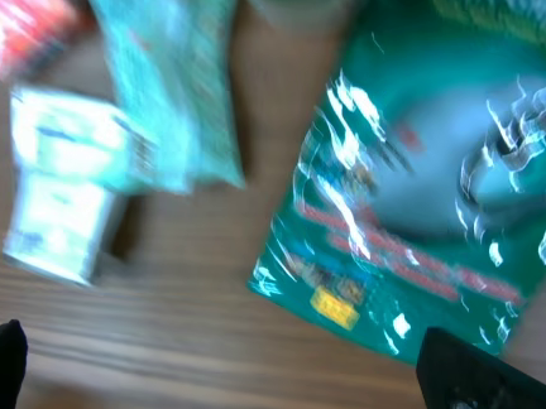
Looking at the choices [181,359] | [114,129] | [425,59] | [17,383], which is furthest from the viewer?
[181,359]

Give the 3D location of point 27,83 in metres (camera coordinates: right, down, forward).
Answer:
(-0.168, -0.083, 0.260)

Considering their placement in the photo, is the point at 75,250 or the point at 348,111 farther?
the point at 75,250

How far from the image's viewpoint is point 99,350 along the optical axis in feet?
0.942

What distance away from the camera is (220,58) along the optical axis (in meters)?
0.223

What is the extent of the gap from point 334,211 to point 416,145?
0.052 metres

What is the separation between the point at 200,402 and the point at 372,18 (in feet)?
0.847

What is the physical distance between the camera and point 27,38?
0.739ft

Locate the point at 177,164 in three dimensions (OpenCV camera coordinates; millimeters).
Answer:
(-51, -21, 215)

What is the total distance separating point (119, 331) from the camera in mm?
281

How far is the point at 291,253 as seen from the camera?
0.781ft

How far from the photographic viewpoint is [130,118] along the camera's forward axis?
0.210m

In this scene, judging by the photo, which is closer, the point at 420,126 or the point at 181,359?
the point at 420,126

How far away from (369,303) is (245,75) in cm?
14.6

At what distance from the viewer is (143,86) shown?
205mm

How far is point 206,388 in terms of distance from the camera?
0.905 feet

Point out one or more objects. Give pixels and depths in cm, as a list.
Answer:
- blurred packet [454, 186]: 21.2 cm
- white carton [61, 197]: 24.8 cm

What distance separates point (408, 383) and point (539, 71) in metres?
0.177
